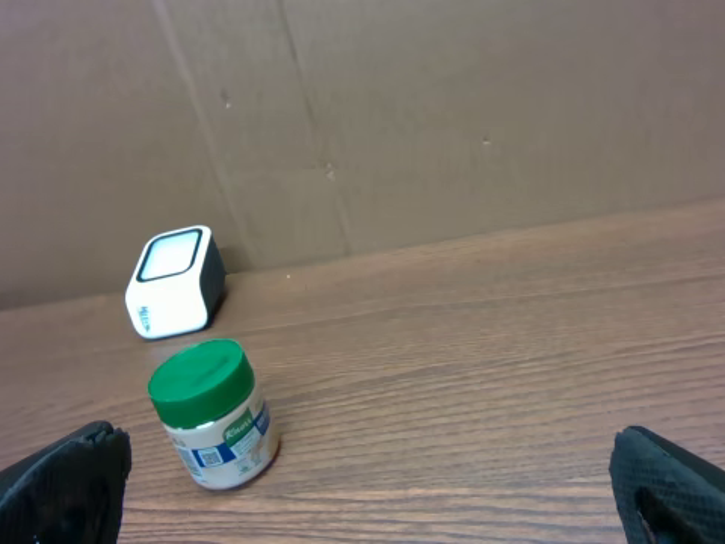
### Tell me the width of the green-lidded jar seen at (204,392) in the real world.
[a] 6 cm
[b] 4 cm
[a] 6 cm

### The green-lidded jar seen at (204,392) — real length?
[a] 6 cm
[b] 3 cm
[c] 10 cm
[c] 10 cm

